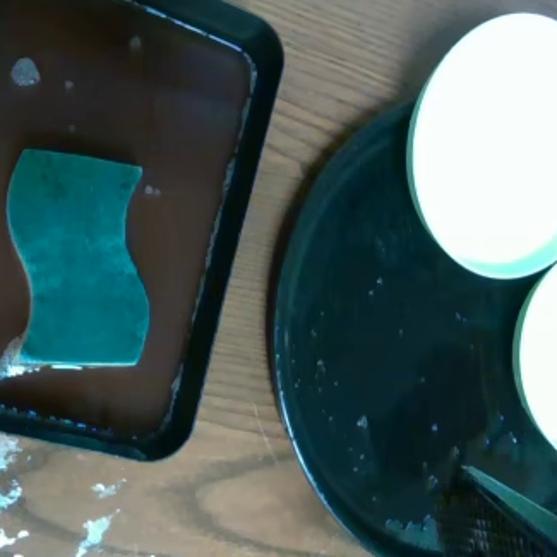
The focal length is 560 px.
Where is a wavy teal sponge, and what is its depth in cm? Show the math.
Location: (71, 191)
Endpoints: (72, 154), (83, 365)
Span in pixels = √((83 - 72)² + (365 - 154)²) = 211 px
Actual span ≈ 12.0 cm
Distance = focal length · actual span / span in pixels = 560 · 12.0 / 211 = 31.8 cm
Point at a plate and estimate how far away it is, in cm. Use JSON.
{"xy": [391, 323], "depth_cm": 39.9}
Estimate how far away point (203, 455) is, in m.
0.356
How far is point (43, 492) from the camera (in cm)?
32.4
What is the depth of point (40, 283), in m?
0.312
